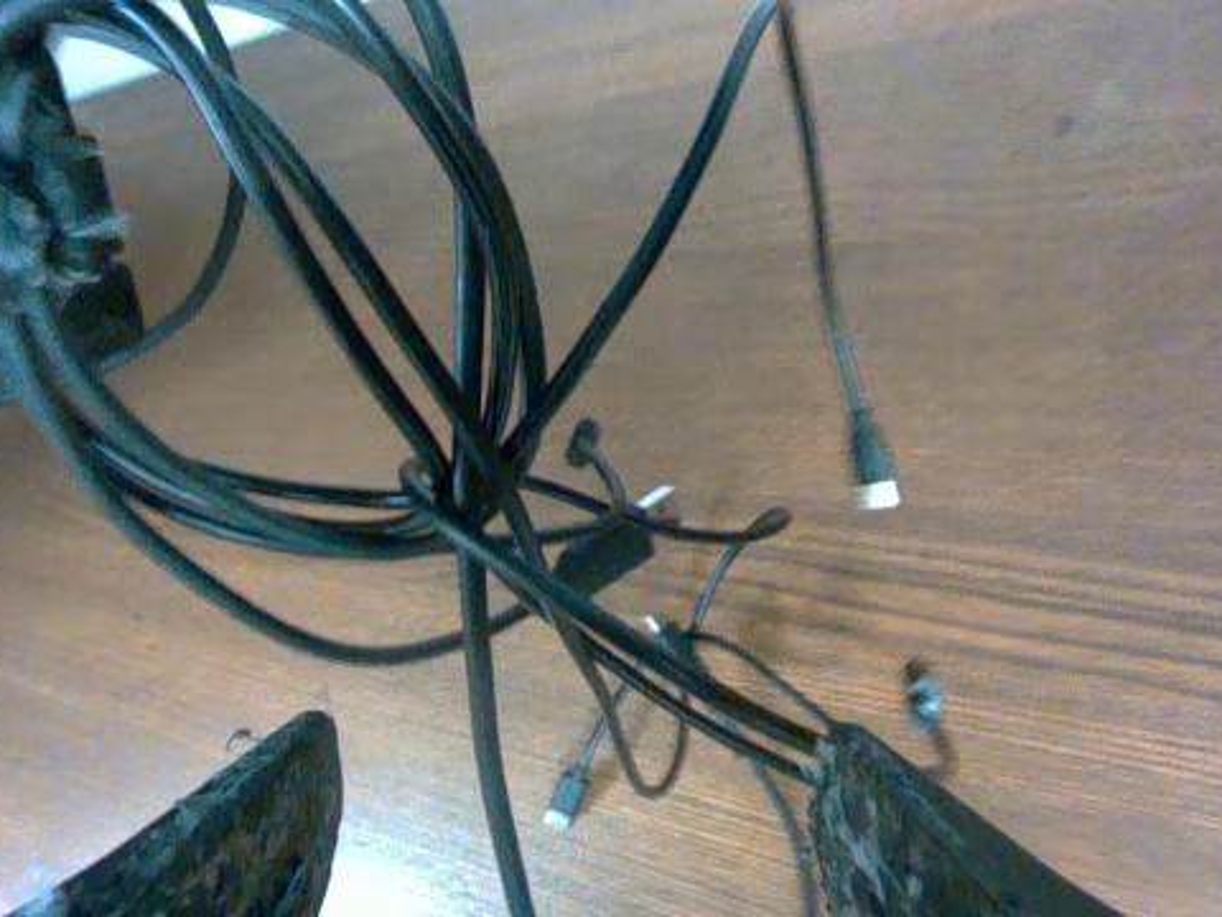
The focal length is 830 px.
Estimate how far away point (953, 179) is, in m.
0.340
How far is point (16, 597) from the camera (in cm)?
54.8
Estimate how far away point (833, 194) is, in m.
0.365
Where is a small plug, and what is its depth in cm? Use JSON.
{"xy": [874, 459], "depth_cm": 31.2}
